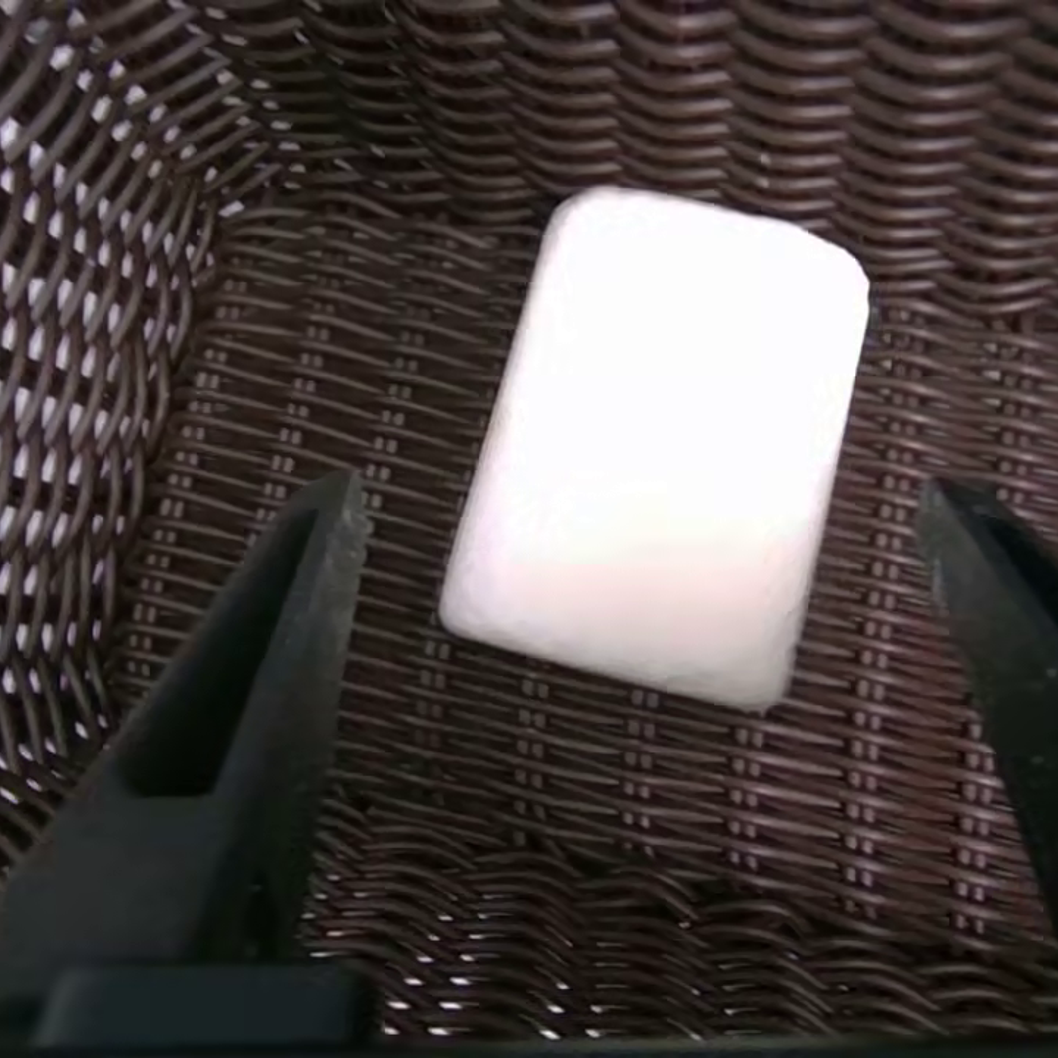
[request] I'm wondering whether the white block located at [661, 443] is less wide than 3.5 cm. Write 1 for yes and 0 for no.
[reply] 0
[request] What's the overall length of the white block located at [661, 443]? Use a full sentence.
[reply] The overall length of the white block located at [661, 443] works out to 92 mm.
